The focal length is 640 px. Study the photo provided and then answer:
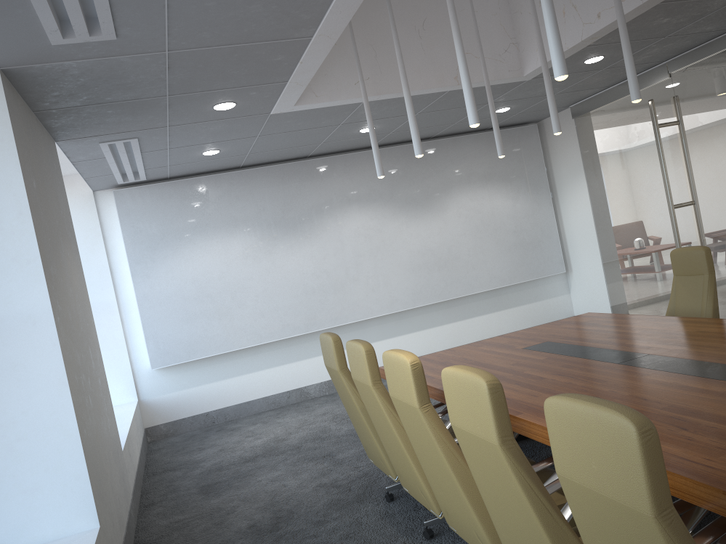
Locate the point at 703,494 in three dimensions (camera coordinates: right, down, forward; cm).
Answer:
(122, 80, 231)

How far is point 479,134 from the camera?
1020 centimetres

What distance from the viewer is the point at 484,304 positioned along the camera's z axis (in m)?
10.4

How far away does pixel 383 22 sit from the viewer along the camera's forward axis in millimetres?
6599

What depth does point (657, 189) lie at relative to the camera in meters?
8.45

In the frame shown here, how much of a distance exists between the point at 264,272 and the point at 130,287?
182 centimetres

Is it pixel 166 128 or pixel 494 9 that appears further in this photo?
pixel 494 9

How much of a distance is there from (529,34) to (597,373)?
4.17m

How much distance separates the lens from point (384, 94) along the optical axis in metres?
6.59

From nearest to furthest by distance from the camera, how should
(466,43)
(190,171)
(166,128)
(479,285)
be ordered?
(166,128) → (466,43) → (190,171) → (479,285)

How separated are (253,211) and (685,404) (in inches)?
272

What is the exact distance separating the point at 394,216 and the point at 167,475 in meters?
4.85

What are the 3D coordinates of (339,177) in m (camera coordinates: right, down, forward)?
(-0.35, -1.39, 9.52)

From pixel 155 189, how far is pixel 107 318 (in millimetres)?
1852

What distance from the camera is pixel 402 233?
978 cm

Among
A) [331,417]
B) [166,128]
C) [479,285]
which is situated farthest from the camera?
[479,285]

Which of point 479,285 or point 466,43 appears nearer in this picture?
point 466,43

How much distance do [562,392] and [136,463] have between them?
490cm

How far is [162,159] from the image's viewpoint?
7.59 m

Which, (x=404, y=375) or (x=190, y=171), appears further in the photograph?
(x=190, y=171)

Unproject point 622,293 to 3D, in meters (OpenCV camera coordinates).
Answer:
(3.84, 0.32, 9.53)

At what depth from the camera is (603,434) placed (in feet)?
5.73

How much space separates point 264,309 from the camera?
30.0ft
